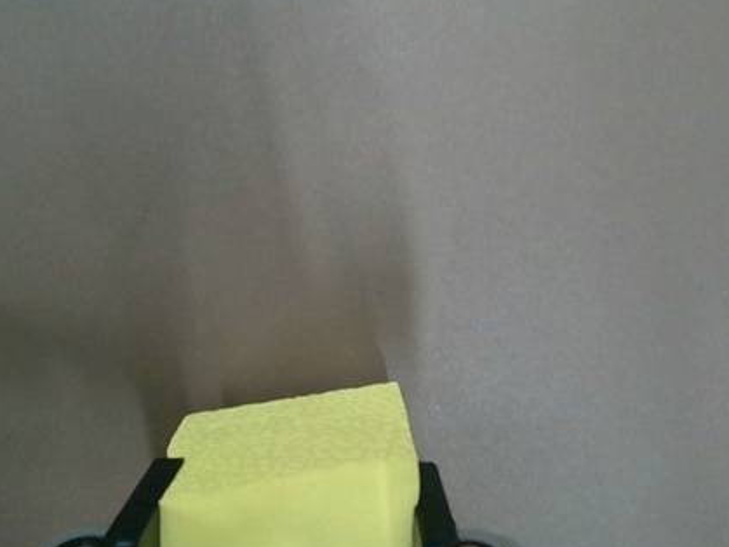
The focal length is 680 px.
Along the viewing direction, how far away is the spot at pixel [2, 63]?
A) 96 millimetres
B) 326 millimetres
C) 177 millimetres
C
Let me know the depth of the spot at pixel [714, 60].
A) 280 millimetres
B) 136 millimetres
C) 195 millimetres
C
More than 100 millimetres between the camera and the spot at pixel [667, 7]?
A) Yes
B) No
A
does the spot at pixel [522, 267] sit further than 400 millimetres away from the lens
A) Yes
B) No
B
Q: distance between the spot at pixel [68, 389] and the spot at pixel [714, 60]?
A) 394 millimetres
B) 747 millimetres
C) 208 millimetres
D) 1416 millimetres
C
